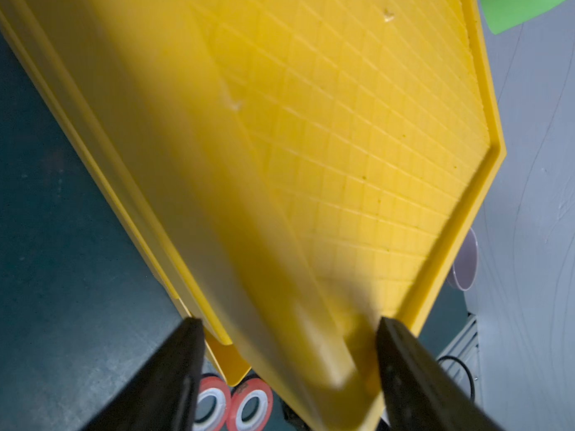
How far across, left or right, is the red tape roll at [252, 388] from the jaws?
0.042 m left.
how far till the fingertips are even with the red tape roll at [252, 388]
About 0.110 m.
